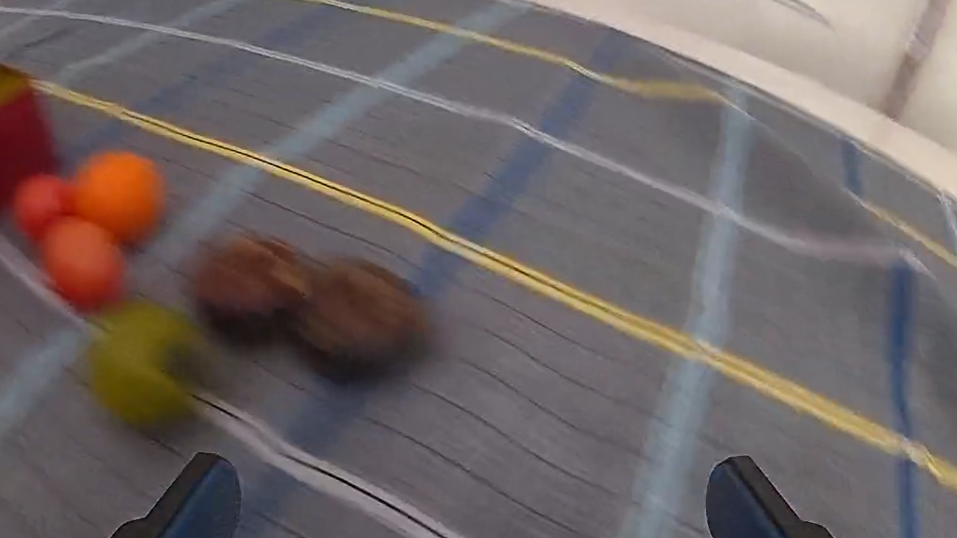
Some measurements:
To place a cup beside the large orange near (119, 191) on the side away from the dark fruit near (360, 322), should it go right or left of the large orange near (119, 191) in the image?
Left

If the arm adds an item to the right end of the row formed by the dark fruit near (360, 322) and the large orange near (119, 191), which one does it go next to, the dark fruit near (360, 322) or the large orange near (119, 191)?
The dark fruit

